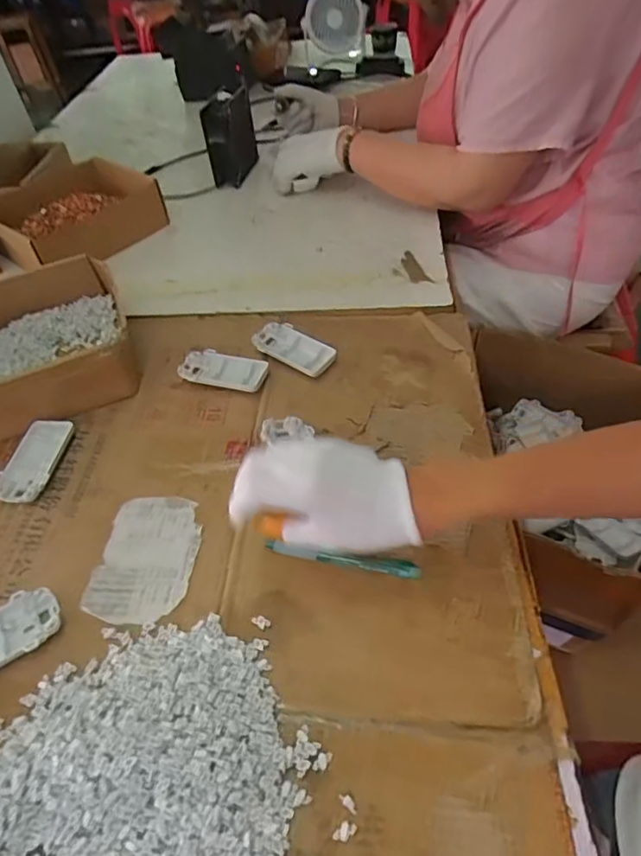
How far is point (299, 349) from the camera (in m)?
0.616
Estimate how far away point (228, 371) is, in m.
0.599
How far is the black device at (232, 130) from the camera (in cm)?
89.7
